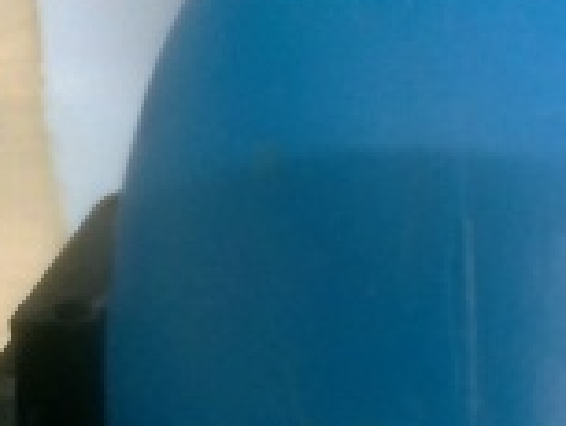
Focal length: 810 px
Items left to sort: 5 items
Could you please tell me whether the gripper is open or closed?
It can't be told from this view.

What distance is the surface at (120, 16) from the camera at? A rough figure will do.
It's 40 centimetres away.

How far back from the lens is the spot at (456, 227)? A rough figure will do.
It's roughly 6 centimetres from the lens.

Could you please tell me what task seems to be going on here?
The camera is very close to a large, smooth object, but the exact task can't be made out from this view.

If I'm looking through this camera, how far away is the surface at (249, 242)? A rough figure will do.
Its depth is about 7 centimetres.

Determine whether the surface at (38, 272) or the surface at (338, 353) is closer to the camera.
Looks like the surface at (338, 353).

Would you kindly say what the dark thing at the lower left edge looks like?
It is a black, angular part with a sloped top edge, possibly a piece of the gripper.

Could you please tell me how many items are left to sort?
There are 5 items left to sort.

